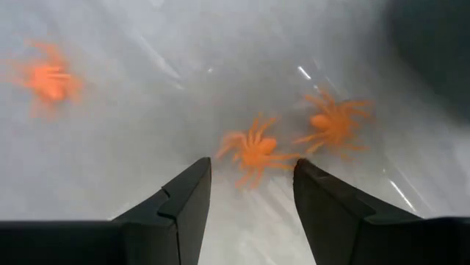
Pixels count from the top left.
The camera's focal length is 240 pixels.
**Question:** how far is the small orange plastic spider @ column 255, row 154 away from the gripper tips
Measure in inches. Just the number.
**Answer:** 0.3

